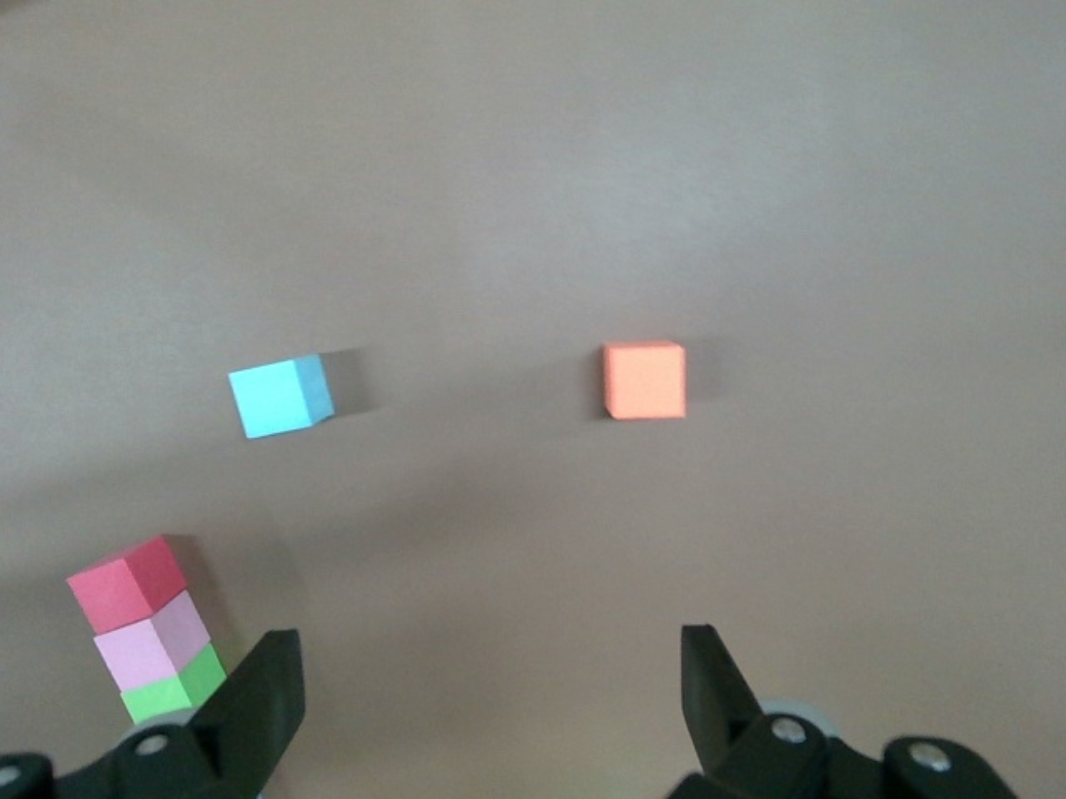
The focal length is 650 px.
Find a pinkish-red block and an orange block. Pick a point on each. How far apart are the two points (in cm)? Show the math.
Pinkish-red block: pixel (135, 581), depth ≈ 57.9 cm
Orange block: pixel (642, 370), depth ≈ 53.3 cm
Gap in the image plane ≈ 48.8 cm
Depth gap = 57.9 − 53.3 = 4.6 cm
Straight-line distance = √(gap in the image plane² + depth gap²) = √(48.8² + 4.6²) = 49.0 cm
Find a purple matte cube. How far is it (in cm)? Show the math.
Location: (150, 650)
Edge pixels: (143, 622), (172, 676)
Apparent size = √((172 − 143)² + (676 − 622)²) = 61 px
Real size ≈ 5.8 cm
Distance from the camera = focal length × real size / apparent size = 650 × 5.8 / 61 = 61.8 cm
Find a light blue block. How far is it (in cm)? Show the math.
Location: (283, 398)
Edge pixels: (237, 407), (326, 386)
Apparent size = √((326 − 237)² + (407 − 386)²) = 91 px
Real size ≈ 7.6 cm
Distance from the camera = focal length × real size / apparent size = 650 × 7.6 / 91 = 54.3 cm
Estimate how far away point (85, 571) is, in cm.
57.9
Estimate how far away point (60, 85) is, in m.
0.561
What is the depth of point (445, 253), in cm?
58.0
